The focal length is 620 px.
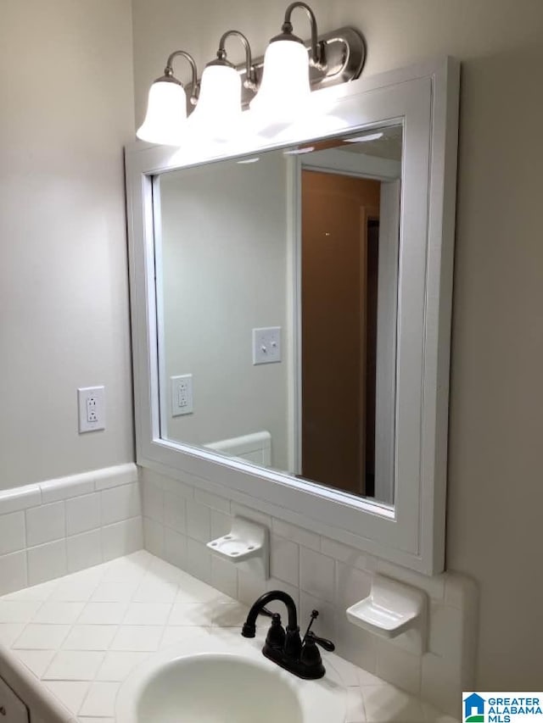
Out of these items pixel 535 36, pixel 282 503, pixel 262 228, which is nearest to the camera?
pixel 535 36

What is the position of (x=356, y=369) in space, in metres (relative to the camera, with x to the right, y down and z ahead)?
(0.18, 0.02, 1.31)

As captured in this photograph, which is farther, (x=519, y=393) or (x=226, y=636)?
(x=226, y=636)

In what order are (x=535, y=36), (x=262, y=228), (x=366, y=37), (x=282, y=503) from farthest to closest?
(x=262, y=228) → (x=282, y=503) → (x=366, y=37) → (x=535, y=36)

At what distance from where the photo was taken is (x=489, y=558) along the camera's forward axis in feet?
3.32

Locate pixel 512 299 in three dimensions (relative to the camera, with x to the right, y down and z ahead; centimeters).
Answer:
(37, -9, 94)

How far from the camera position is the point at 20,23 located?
141 centimetres

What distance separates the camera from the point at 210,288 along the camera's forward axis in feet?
5.49

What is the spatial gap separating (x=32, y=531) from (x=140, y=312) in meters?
0.61

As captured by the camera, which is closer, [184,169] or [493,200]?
[493,200]

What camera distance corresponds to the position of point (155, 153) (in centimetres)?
150

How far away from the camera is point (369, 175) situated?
117cm

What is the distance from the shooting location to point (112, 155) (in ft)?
5.22

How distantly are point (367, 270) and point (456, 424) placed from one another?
40 cm

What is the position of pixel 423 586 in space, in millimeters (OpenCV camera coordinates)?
(268, 396, 1084)

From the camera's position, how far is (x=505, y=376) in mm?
963

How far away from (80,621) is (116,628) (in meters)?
0.09

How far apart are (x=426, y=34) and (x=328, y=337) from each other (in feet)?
2.19

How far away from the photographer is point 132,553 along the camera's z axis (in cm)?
172

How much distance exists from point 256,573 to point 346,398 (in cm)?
44

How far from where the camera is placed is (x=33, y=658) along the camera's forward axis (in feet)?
4.06

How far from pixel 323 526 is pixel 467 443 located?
0.35 metres

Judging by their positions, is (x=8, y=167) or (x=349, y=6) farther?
(x=8, y=167)
